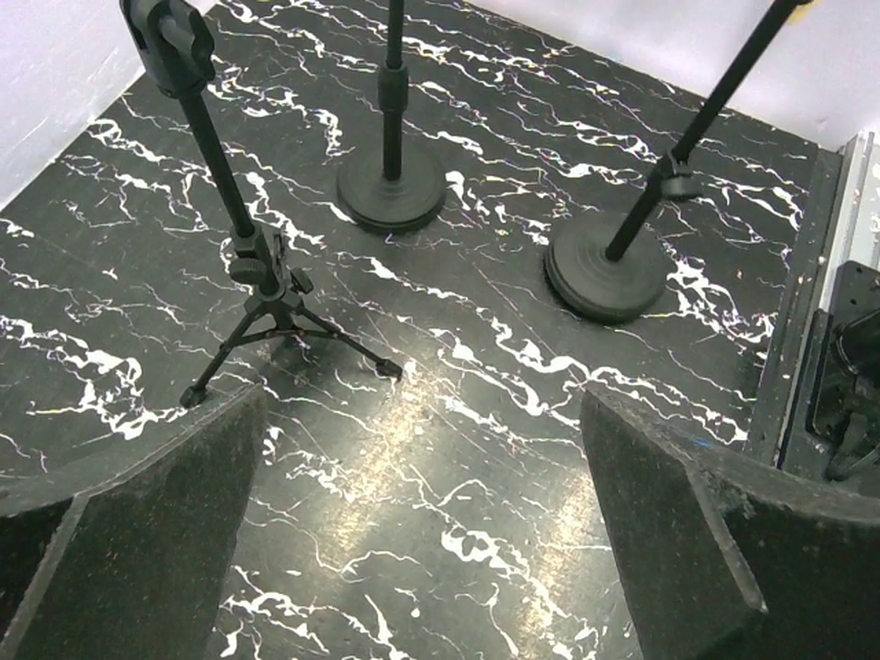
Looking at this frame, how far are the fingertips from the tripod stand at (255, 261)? Distance is 212 millimetres.
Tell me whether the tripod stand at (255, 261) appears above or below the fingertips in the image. In the image, the tripod stand at (255, 261) is above the fingertips.
